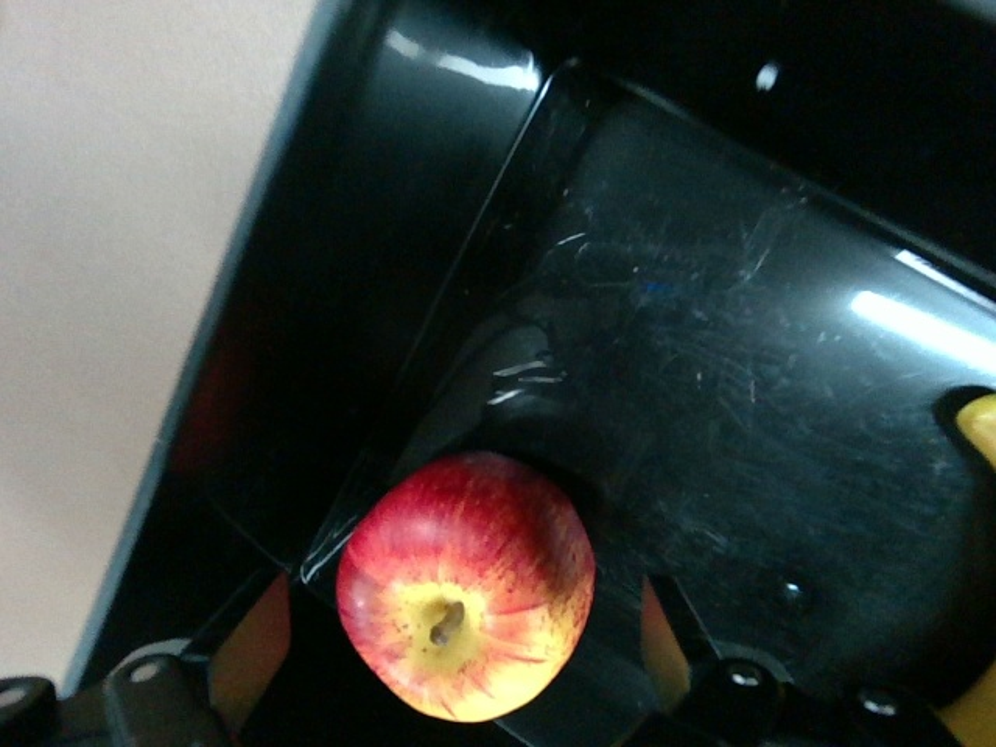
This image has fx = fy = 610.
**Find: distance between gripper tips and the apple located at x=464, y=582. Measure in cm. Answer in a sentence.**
Distance from the claw tips to the apple located at x=464, y=582 is estimated at 1.7 centimeters.

